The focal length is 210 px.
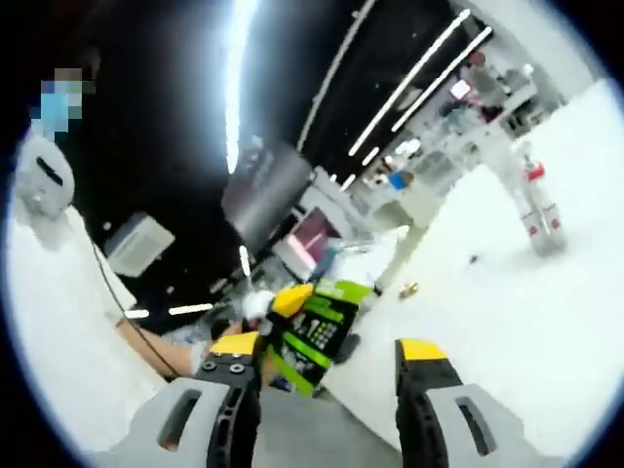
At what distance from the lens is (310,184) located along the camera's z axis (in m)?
0.656

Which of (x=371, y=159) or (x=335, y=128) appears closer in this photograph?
(x=335, y=128)

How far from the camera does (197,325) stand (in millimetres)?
4300

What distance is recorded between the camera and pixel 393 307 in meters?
0.512

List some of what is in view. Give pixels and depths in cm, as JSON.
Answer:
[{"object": "green-and-black packet", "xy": [317, 331], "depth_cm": 16.7}]

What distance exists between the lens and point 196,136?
174.4 centimetres

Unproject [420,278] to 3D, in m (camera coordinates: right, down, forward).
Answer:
(0.264, 0.095, 0.523)

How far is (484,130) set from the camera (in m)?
1.429

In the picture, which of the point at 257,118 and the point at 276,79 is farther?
the point at 257,118

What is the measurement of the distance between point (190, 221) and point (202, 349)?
3.224 metres

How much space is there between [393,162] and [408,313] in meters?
5.486

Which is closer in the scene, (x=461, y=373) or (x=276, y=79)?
(x=461, y=373)

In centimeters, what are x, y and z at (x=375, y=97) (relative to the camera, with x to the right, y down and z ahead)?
(110.5, -319.2, 356.5)

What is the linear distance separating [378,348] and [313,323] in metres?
0.306

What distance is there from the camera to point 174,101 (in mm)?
1164

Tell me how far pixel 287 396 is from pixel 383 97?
17.093ft

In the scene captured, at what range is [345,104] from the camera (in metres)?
3.283

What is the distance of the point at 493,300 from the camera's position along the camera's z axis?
0.245m
